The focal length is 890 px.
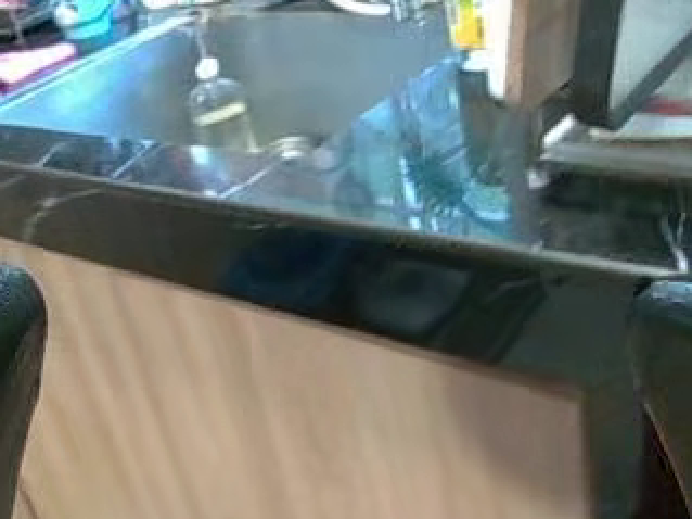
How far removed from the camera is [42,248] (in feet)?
2.79

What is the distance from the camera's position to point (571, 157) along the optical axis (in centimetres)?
54.7

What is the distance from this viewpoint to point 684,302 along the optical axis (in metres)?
0.10

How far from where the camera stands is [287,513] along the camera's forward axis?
83.2 cm

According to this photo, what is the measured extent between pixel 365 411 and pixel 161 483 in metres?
0.34

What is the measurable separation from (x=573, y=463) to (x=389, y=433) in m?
0.15

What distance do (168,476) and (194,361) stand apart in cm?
18.4

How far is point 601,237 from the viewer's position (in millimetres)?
494

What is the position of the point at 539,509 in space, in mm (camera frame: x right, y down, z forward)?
(128, 167, 621)

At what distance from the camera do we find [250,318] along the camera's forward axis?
71.8 cm

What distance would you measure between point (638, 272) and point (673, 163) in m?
0.09

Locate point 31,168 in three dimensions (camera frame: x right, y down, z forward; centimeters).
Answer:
(-29.2, -8.4, 79.7)

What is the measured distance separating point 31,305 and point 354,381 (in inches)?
23.18

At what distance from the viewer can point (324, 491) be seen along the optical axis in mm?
777

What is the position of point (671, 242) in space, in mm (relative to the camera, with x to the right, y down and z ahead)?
(167, -10, 477)

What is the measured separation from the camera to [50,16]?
1.18m

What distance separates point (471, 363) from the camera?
57.9cm
